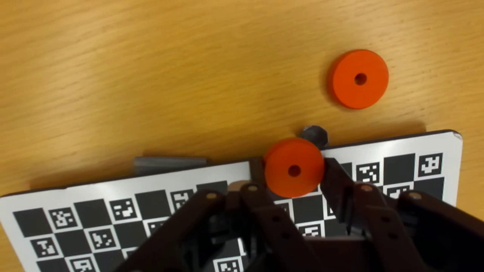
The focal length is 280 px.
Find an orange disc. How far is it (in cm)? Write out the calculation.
Location: (294, 160)
Edge pixels: (293, 137), (295, 197)
Apparent size = sqrt((295 - 293)**2 + (197 - 137)**2) = 60 px
Real size ~ 3.7 cm
Depth = focal length * real size / apparent size = 280 * 3.7 / 60 = 17.3 cm
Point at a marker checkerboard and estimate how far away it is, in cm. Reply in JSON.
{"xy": [98, 211], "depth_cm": 18.1}
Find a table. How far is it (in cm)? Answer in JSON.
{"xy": [114, 95], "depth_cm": 18.3}
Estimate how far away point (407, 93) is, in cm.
18.8
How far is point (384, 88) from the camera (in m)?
0.176
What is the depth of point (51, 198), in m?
0.177
